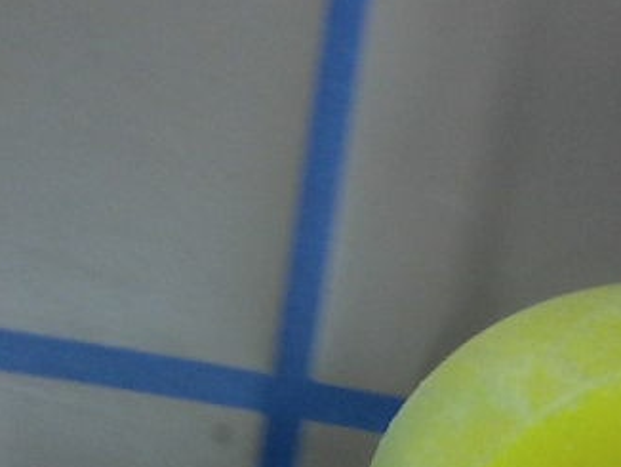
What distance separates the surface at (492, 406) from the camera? Approximately 12.1 cm.
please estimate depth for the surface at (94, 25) Approximately 20.1 cm.
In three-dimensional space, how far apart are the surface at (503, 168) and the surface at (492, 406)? Approximately 9.7 cm.
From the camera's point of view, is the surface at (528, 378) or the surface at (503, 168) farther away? The surface at (503, 168).
